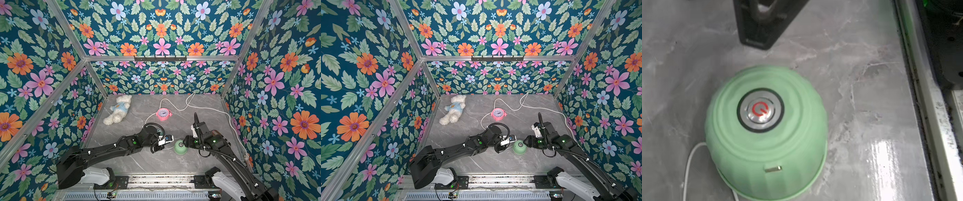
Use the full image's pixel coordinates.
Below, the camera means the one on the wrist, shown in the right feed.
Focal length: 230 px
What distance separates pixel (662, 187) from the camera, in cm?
22
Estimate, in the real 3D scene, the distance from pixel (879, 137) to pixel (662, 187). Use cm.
23
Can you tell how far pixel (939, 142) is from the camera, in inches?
10
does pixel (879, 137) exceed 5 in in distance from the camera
yes
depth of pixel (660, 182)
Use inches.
9
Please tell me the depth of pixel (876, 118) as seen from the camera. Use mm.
274
